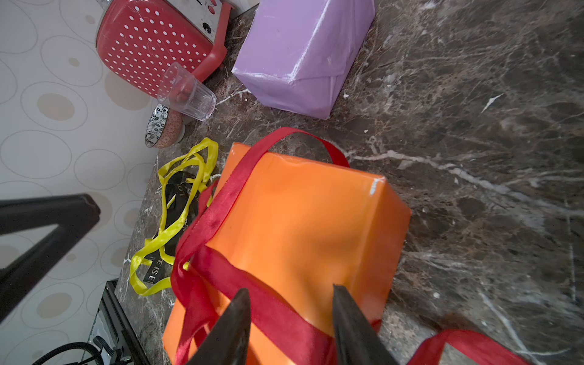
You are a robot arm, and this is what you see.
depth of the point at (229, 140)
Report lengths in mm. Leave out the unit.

390

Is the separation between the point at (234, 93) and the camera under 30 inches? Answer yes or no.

Yes.

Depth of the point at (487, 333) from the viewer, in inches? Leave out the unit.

5.5

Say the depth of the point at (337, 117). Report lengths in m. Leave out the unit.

0.257

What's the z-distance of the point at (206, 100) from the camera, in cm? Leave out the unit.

43.8

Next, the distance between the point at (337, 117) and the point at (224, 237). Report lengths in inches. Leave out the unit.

7.4

